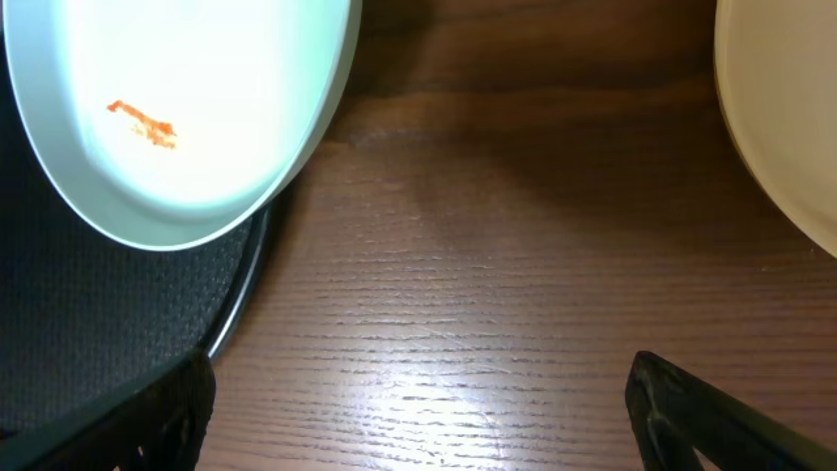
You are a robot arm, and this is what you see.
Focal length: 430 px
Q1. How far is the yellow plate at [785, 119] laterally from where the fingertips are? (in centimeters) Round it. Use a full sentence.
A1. Laterally, the yellow plate at [785, 119] lies away from the gripper tips by 13 cm right.

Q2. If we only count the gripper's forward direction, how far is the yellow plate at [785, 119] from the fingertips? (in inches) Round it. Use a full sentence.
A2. Looking down the gripper's axis, the fingertips are behind the yellow plate at [785, 119] by 3 in.

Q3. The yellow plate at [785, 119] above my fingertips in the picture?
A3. Yes.

